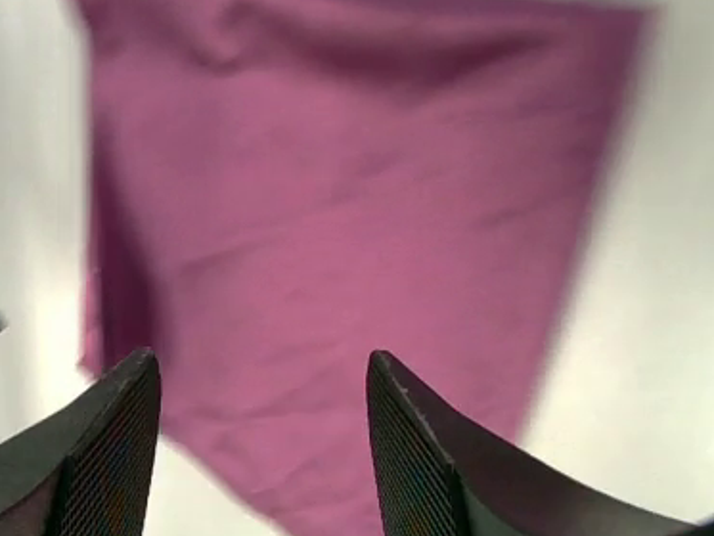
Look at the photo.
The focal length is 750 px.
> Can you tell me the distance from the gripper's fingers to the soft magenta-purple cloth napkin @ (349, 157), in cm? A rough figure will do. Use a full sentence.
The soft magenta-purple cloth napkin @ (349, 157) sits 14 centimetres from the gripper's fingertips.
